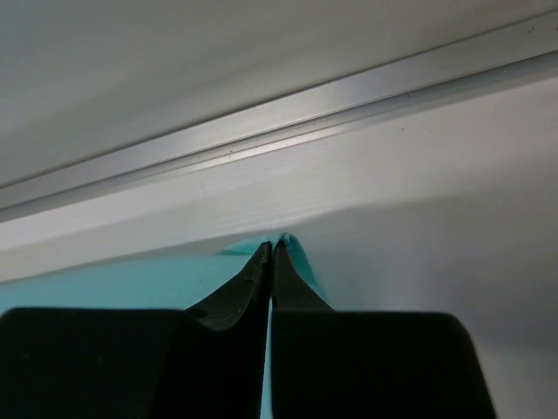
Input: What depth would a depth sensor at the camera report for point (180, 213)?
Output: Approximately 25.3 cm.
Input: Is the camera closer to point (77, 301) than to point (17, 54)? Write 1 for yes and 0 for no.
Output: 0
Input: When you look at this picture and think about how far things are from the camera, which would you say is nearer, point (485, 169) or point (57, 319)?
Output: It's point (57, 319).
